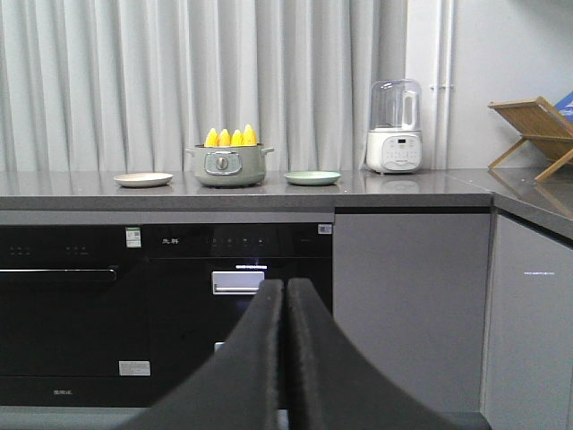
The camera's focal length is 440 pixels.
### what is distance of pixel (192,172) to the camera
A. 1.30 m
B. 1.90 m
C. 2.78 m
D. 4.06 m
B

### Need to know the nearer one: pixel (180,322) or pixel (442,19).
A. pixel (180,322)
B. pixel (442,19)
A

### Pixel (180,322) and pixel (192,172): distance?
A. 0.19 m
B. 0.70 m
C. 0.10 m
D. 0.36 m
B

